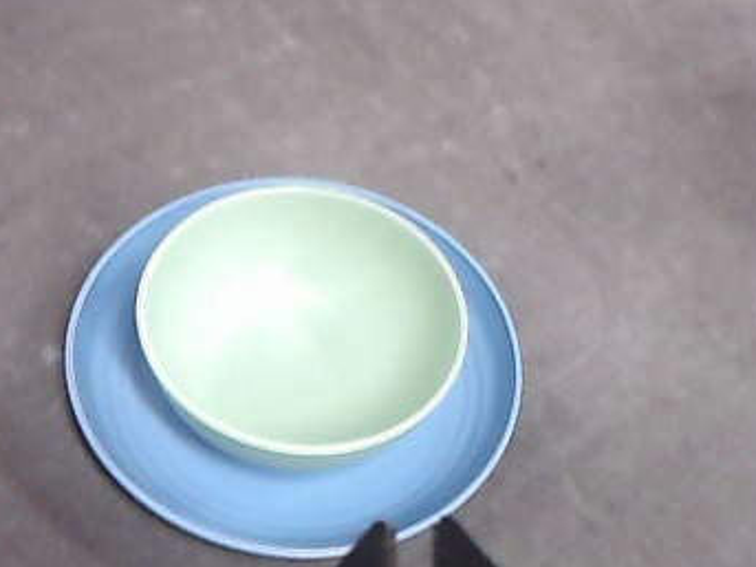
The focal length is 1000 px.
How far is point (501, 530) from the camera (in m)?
0.436
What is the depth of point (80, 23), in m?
0.584
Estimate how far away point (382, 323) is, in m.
0.471
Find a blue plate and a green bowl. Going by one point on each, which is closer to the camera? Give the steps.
Blue plate: at (239, 506), depth ≈ 41.6 cm
Green bowl: at (298, 314), depth ≈ 47.9 cm
Compare the depths: 41.6 < 47.9
Answer: blue plate
